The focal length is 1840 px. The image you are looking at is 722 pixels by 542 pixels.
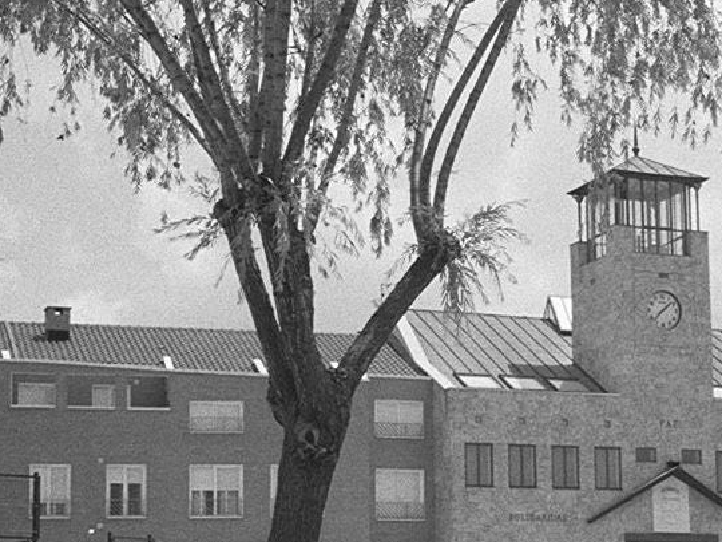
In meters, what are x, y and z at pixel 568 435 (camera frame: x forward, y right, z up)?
(69.67, 7.89, -6.26)

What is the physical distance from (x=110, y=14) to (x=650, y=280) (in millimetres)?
57170

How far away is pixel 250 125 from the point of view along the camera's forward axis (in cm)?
1509

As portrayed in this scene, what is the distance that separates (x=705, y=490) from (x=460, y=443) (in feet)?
32.9

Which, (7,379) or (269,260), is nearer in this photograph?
(269,260)

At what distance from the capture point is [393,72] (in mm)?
16613

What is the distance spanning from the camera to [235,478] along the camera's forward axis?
224 feet

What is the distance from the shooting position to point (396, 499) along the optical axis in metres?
69.4

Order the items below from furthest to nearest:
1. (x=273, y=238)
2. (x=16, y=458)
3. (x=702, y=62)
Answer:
(x=16, y=458) > (x=702, y=62) > (x=273, y=238)

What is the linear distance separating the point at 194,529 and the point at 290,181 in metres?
54.2

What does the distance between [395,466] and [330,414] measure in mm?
55373

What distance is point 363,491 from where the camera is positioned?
2711 inches

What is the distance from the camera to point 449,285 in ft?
49.8

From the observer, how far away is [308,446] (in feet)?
47.7

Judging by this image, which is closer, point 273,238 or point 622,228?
point 273,238

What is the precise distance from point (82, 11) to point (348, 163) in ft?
8.94

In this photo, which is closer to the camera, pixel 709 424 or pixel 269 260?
pixel 269 260

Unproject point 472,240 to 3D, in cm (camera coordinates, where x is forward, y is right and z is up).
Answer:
(1497, 91, 25)

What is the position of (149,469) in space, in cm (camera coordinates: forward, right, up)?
(6756, -763, -717)

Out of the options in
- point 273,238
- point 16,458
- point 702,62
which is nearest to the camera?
point 273,238

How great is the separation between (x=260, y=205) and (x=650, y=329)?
58.3 m

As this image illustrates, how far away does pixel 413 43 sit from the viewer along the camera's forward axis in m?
16.3

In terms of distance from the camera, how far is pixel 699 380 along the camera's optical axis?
71778mm
